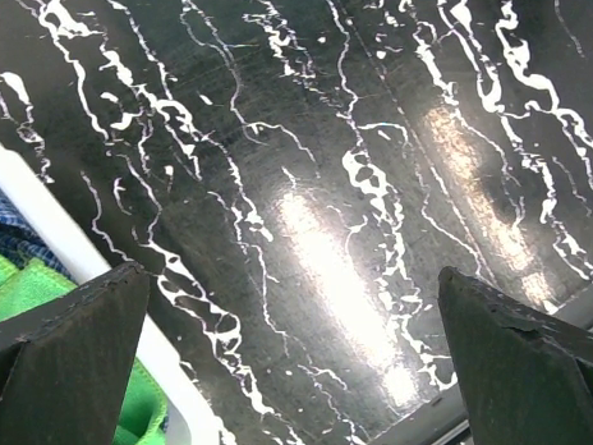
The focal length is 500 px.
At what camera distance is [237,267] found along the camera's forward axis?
375 millimetres

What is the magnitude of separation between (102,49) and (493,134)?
0.314 meters

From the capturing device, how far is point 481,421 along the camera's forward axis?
114mm

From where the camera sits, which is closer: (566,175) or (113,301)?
(113,301)

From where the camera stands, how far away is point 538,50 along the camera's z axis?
41.5 cm

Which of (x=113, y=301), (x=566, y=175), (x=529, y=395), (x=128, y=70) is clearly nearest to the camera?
(x=529, y=395)

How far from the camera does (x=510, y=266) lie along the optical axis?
1.344ft

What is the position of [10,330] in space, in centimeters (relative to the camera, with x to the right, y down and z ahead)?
(-5.1, 1.9, 9.0)

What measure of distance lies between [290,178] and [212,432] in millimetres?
189

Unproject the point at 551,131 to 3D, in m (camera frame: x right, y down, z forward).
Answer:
(0.217, -0.078, 0.416)

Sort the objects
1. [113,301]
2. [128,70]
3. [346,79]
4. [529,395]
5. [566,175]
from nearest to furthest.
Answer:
[529,395] → [113,301] → [128,70] → [346,79] → [566,175]

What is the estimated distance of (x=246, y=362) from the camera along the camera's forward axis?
0.376 meters

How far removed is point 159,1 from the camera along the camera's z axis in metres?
0.367

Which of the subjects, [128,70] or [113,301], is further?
[128,70]

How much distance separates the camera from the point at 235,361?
374mm

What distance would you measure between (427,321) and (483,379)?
29.6cm

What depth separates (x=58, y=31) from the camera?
14.03 inches

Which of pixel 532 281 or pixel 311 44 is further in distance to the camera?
pixel 532 281

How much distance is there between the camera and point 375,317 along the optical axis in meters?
0.391

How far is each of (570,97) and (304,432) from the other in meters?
0.354

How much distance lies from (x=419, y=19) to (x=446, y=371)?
285mm

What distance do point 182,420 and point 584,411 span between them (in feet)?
0.792

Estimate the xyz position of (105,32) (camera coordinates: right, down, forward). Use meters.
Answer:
(-0.140, -0.139, 0.361)
